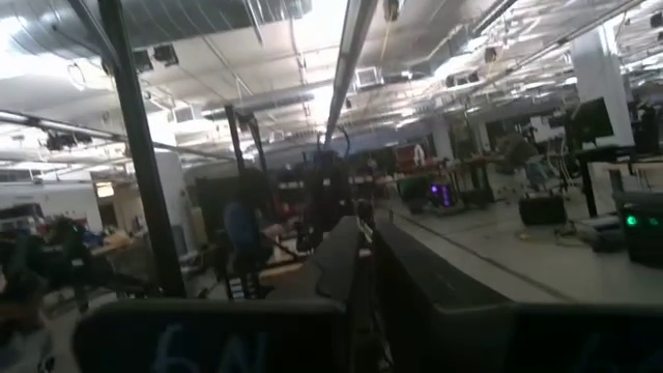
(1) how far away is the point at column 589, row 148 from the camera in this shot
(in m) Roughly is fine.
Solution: roughly 3.88 m
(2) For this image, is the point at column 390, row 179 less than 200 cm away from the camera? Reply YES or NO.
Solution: NO
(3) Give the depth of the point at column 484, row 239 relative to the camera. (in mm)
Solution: roughly 4658 mm
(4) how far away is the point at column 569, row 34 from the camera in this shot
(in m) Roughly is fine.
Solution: roughly 4.61 m
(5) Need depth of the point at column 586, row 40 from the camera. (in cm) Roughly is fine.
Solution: roughly 443 cm
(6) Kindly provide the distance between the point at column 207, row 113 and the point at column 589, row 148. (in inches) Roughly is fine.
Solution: roughly 195 in
